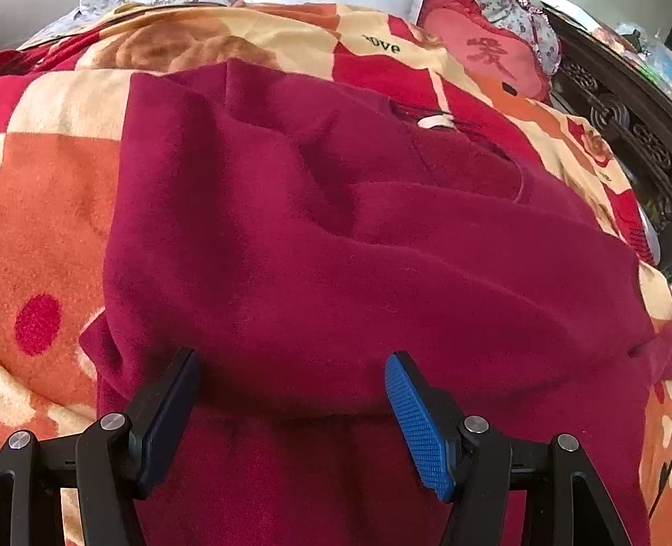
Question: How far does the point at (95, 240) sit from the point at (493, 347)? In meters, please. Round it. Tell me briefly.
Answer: About 0.20m.

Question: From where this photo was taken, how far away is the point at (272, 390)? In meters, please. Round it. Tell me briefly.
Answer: 0.11m from the camera.

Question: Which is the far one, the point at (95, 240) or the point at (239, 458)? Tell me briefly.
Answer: The point at (95, 240) is further away.

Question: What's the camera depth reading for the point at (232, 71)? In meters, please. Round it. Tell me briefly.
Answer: It's about 0.17m away.

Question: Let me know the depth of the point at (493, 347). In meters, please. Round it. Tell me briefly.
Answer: Somewhere near 0.14m.

